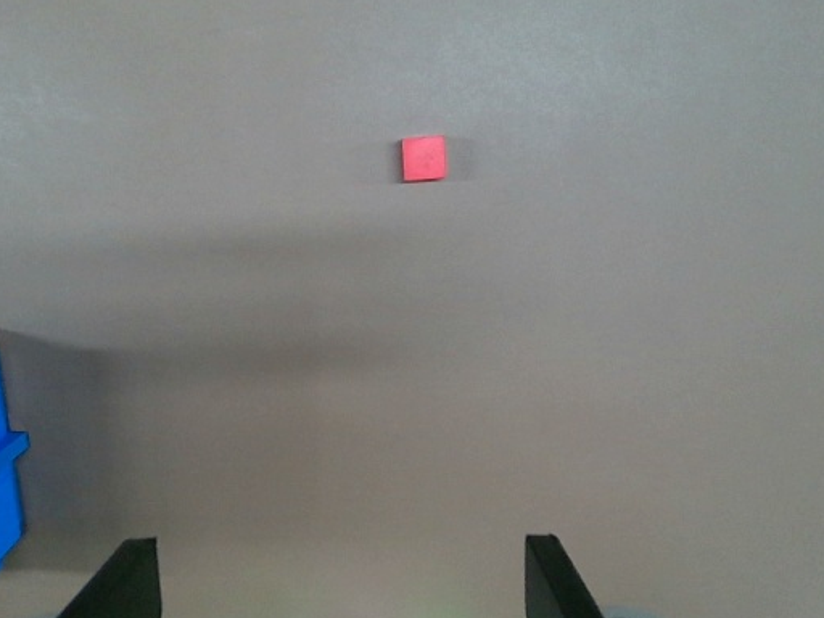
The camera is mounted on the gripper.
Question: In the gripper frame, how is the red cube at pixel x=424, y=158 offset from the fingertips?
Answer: 48 mm right, then 153 mm up, then 377 mm forward

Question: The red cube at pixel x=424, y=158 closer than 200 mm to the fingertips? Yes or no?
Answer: no

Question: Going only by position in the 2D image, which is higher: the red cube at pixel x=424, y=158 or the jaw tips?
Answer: the red cube at pixel x=424, y=158

